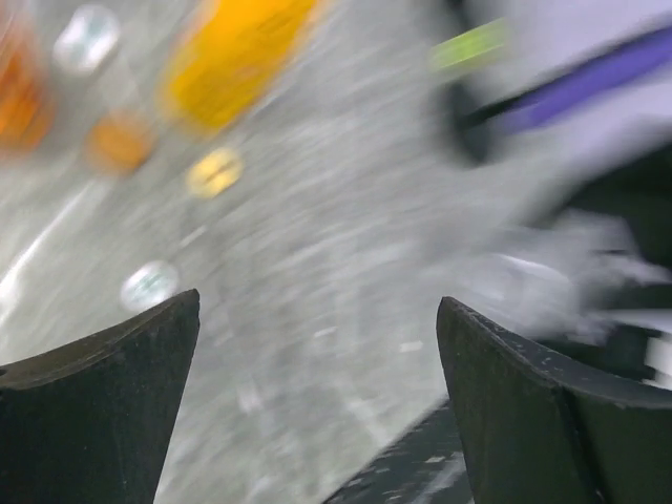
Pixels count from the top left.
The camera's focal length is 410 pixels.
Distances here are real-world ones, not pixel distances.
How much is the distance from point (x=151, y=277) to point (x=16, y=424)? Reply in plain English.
The estimated distance from point (x=16, y=424) to point (x=151, y=277) is 26 cm.
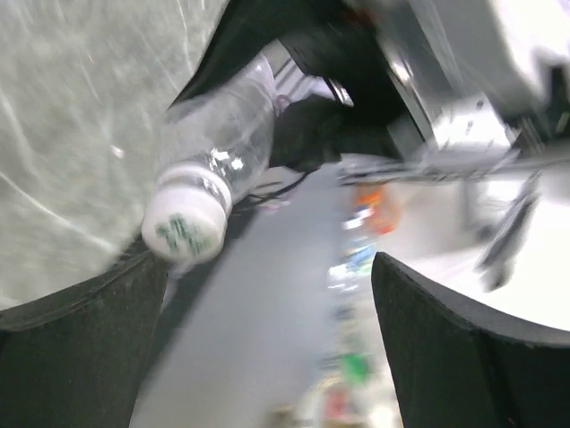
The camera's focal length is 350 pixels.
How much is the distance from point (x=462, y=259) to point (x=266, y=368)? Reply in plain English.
The estimated distance from point (x=266, y=368) to point (x=462, y=259) is 63 cm.
